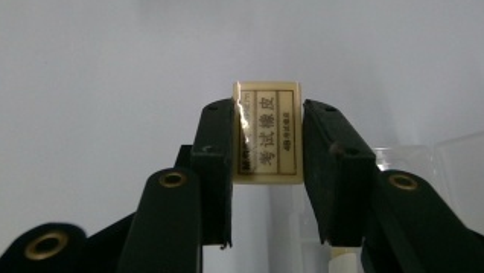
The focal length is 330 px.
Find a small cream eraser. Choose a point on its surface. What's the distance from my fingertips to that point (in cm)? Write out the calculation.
Where the fingertips would meet: at (261, 121), depth ≈ 11.2 cm
Small cream eraser: at (268, 144), depth ≈ 9.5 cm
Forward = object depth - fingertip depth = 9.5 - 11.2 = -1.7 cm
Right of the fingertips ≈ 0.1 cm
Down from the fingertips ≈ 0.5 cm
Distance = √(forward² + right² + down²) = √((-1.7)² + 0.1² + 0.5²) = 1.8 cm
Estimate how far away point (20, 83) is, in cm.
19.2
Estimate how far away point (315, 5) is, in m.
0.223
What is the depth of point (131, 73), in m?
0.197
